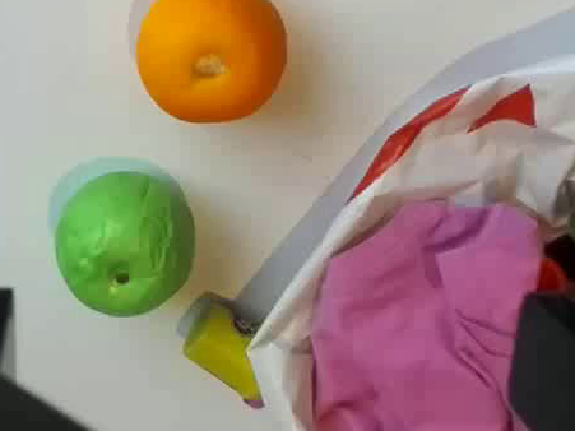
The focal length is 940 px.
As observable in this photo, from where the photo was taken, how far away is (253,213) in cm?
56.4

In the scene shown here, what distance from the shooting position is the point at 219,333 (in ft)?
1.87

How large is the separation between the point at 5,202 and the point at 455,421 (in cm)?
28.9

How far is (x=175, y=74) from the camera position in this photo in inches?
17.99

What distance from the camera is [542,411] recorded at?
166 mm

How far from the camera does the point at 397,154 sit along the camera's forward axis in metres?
0.53

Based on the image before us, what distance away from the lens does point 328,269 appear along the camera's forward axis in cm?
55.1

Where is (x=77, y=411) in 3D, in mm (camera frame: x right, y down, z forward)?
(-142, 133, 622)

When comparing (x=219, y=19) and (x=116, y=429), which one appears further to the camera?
(x=116, y=429)

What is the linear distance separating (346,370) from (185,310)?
0.342 feet

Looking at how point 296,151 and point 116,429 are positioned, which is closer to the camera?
point 296,151

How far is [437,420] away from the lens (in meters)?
0.57

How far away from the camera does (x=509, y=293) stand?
1.769 feet

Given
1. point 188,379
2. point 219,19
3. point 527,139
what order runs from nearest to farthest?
point 219,19 < point 527,139 < point 188,379

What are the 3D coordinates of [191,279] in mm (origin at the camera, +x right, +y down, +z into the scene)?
(-60, 40, 582)

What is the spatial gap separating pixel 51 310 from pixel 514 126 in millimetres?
291

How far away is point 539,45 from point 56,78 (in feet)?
0.85

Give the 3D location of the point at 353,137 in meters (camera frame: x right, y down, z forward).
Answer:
(0.035, -0.045, 0.548)

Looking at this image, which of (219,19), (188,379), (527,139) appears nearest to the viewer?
(219,19)

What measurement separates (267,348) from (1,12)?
0.789ft

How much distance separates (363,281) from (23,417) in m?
0.45

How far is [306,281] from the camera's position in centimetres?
55.0
